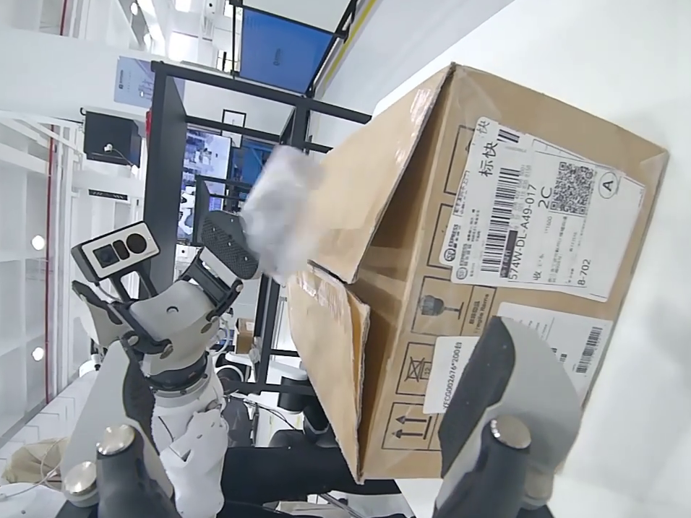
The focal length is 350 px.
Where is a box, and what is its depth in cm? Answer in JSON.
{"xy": [483, 198], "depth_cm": 18.8}
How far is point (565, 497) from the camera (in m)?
0.248
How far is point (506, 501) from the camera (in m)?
0.066
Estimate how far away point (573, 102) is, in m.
0.279
